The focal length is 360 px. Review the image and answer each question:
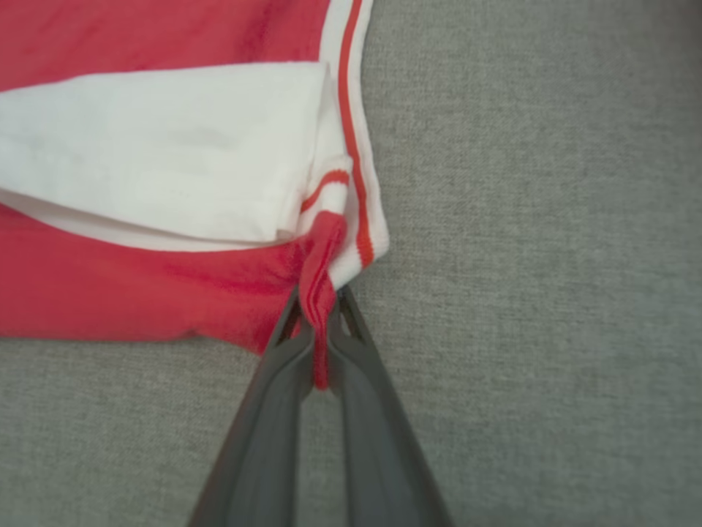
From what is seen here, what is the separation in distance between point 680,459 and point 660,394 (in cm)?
1.6

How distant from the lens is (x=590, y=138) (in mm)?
125

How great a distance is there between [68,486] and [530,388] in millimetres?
139

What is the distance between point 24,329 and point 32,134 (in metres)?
0.065

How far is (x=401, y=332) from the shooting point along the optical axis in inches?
4.21

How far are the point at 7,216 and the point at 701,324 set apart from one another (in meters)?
0.224

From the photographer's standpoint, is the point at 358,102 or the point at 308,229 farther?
the point at 358,102

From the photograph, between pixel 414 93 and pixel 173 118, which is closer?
pixel 173 118

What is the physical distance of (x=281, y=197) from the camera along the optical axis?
0.334 feet

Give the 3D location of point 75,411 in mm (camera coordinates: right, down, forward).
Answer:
(-87, 47, 104)

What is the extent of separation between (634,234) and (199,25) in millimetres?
174

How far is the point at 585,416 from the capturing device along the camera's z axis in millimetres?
100

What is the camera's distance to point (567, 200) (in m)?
0.118

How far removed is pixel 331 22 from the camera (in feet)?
0.460

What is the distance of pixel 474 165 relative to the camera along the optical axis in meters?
0.122

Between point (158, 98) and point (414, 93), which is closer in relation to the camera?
point (158, 98)

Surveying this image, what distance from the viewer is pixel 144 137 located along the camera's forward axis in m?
0.106

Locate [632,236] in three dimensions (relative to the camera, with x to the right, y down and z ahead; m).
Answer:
(0.082, -0.008, 0.114)

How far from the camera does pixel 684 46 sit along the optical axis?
137 mm

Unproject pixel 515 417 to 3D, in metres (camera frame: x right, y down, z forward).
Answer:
(0.043, 0.041, 0.100)

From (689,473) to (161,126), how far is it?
174 mm
